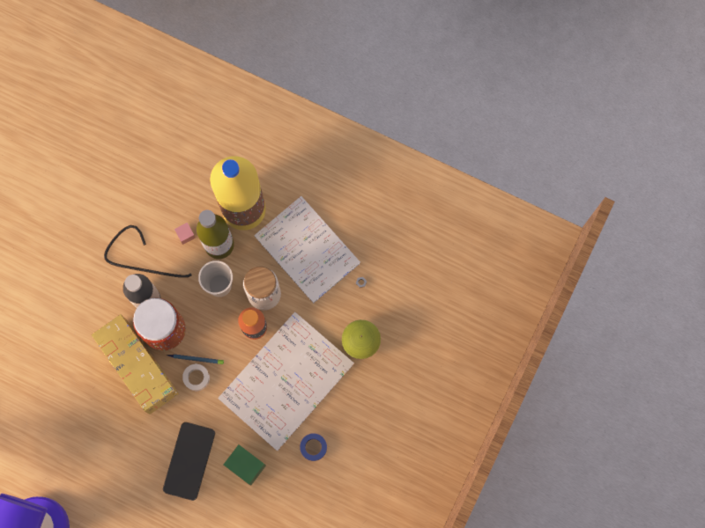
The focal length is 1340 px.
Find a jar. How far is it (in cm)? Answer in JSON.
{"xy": [262, 288], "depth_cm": 252.8}
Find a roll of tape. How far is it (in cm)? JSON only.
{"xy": [307, 440], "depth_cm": 258.6}
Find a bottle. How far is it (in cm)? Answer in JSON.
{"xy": [214, 235], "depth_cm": 251.7}
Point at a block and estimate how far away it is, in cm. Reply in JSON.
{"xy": [244, 465], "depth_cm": 253.4}
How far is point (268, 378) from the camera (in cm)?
261.7
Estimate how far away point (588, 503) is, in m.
3.487
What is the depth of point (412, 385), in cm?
262.7
